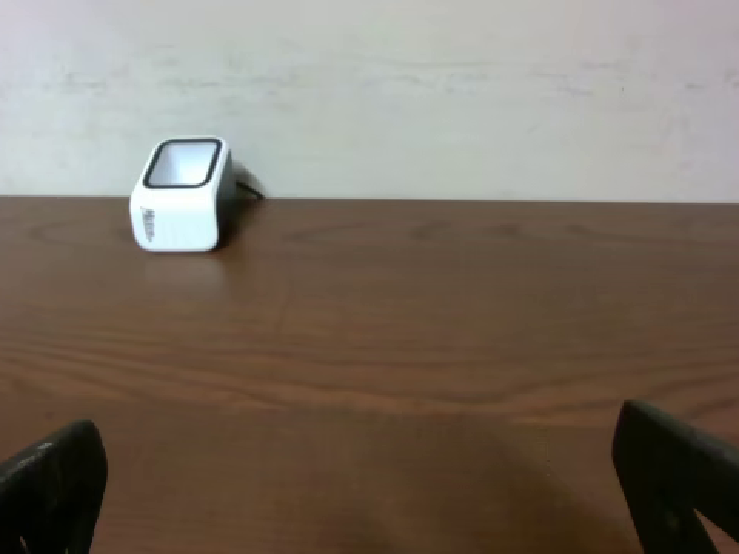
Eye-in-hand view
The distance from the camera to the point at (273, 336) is 38.5 cm.
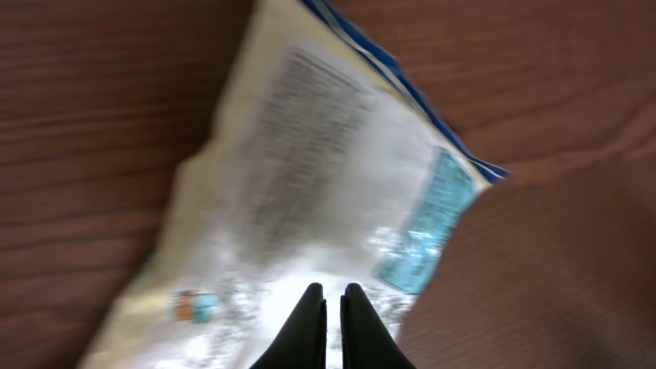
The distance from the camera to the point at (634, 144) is 23.3 cm.
